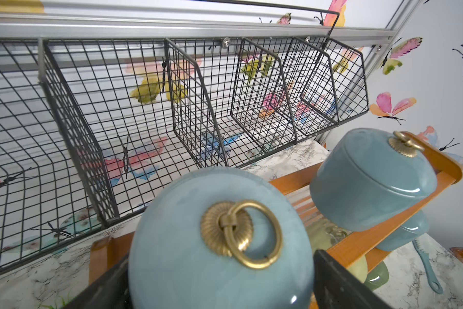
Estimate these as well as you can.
- Suppose you list the objects from nearest to farthest relative to the camera. Is the pale blue canister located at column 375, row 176 listed earlier than the blue jar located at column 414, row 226?
- Yes.
- If an editor dragged the two together until they overlapped, respecting occlusion by depth, which of the blue jar or the pale blue canister would get covered?
- The blue jar.
- Which half of the photo, right or left, would you crop off to get rid of the pale blue canister?
- Right.
